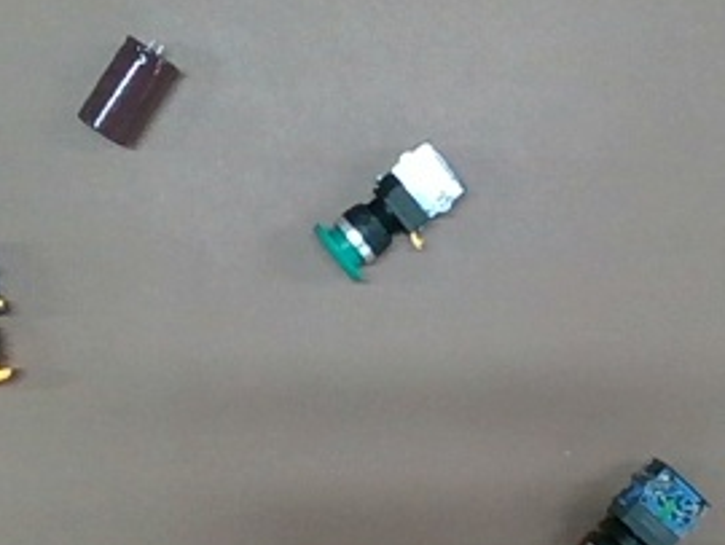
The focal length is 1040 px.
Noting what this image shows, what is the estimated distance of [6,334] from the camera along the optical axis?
0.58 m

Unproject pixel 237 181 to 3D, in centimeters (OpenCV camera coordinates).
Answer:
(-6.8, -4.9, 57.3)

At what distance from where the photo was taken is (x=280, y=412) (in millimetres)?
580

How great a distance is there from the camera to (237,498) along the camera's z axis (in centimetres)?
58.4

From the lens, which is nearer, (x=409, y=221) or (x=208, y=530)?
(x=409, y=221)

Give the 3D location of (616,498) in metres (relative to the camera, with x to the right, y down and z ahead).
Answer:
(0.142, 0.126, 0.572)

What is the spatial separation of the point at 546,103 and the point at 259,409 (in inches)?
9.08

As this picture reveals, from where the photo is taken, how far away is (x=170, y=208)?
57.5 cm

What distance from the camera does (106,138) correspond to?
22.55 inches

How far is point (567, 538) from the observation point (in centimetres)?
58.0

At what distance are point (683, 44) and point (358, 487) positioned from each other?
301 mm

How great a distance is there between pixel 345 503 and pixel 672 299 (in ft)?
0.71

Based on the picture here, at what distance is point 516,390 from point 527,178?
117 mm

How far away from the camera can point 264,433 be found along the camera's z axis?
581 millimetres

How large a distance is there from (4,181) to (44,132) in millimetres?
35

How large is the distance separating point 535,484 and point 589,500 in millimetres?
32

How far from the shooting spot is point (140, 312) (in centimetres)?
57.9

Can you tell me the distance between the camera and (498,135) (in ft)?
1.86

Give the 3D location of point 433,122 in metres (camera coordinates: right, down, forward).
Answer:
(0.039, -0.081, 0.568)
